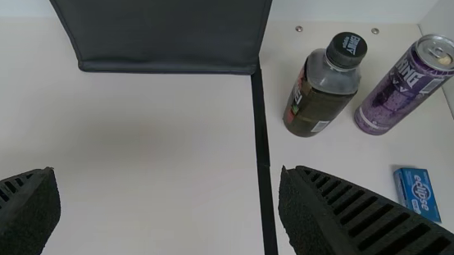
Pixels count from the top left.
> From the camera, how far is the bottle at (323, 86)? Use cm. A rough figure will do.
around 39 centimetres
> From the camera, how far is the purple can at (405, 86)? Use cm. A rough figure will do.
around 40 centimetres
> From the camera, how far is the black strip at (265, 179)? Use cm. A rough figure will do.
around 46 centimetres
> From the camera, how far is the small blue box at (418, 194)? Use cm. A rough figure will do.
around 44 centimetres
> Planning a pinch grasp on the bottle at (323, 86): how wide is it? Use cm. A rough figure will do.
around 7 centimetres
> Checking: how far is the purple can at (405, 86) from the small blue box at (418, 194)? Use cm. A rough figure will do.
around 15 centimetres
